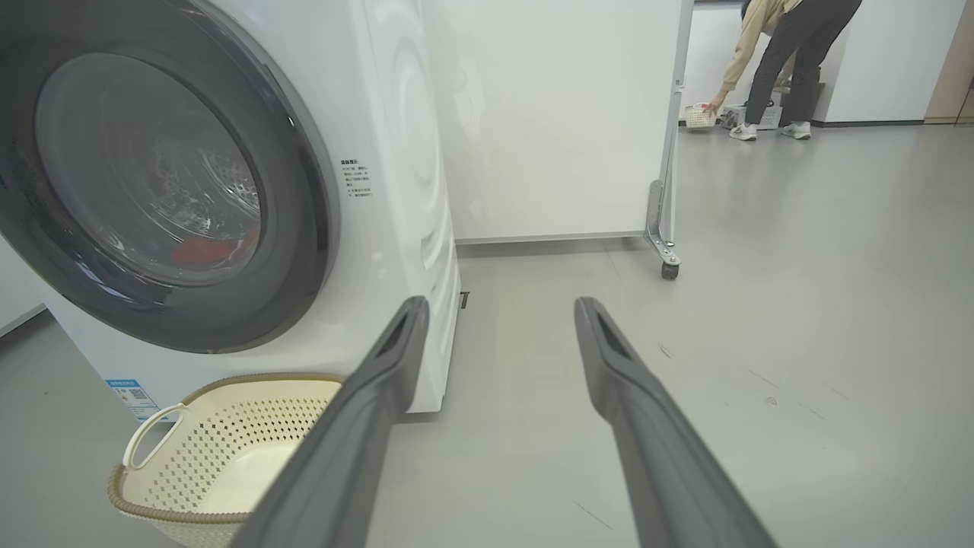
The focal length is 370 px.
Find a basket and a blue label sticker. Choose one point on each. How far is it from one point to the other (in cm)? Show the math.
Basket: at (201, 480), depth ~ 55.9 cm
Blue label sticker: at (137, 400), depth ~ 65.3 cm
Gap in the image plane ~ 21.3 cm
Depth gap = 65.3 - 55.9 = 9.4 cm
Total distance = sqrt(gap in the image plane**2 + depth gap**2) = sqrt(21.3**2 + 9.4**2) = 23.3 cm
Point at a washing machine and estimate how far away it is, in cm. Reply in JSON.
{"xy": [224, 208], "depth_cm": 51.8}
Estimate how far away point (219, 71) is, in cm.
37.0
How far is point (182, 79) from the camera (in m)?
0.388
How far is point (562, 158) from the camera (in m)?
0.990
